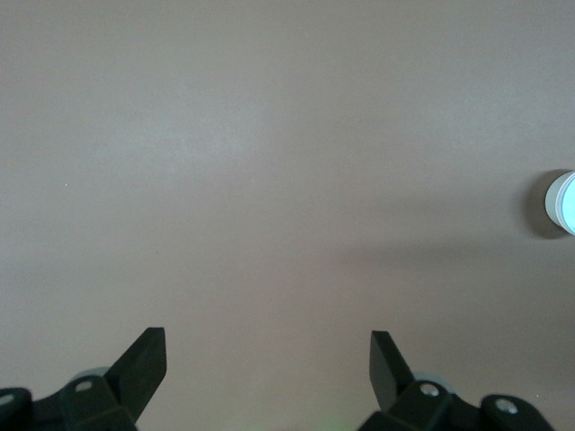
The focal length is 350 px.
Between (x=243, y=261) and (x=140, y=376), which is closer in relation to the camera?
(x=140, y=376)

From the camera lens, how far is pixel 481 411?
10.1 cm

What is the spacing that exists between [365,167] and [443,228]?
175 mm

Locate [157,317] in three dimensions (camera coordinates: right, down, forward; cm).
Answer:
(-25.2, 18.6, 65.8)

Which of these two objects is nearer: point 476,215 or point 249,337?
point 476,215

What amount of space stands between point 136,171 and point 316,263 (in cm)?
36.4

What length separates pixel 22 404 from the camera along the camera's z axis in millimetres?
100

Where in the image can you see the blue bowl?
[564,202]

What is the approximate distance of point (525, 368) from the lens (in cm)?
62.8

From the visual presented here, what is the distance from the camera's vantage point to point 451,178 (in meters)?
0.597

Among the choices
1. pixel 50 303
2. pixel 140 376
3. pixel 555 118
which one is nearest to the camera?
pixel 140 376

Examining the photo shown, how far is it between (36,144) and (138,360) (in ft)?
2.183

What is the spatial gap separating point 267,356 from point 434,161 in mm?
467

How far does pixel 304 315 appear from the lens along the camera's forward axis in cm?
64.2

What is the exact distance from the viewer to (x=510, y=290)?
0.614m

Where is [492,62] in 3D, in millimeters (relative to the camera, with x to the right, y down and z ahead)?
(334, -259, 568)

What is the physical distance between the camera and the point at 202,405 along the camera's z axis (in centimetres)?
67.7

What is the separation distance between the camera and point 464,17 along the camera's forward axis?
0.561 metres
